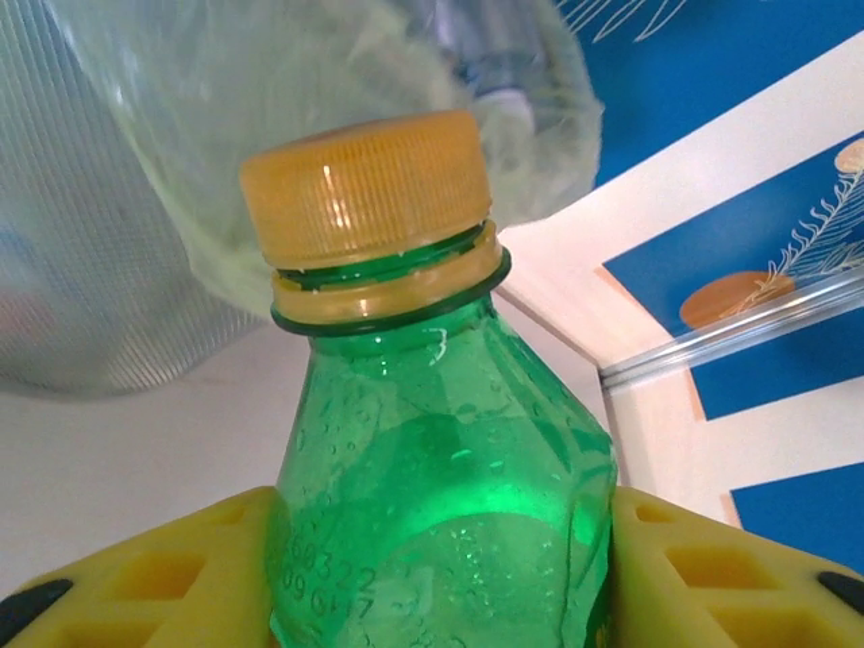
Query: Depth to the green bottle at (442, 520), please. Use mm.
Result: 65
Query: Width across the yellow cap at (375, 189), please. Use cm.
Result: 1.7
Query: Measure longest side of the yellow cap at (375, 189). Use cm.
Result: 3.3
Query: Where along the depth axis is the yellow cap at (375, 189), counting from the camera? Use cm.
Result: 6.6
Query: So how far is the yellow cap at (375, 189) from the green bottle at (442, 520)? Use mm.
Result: 41
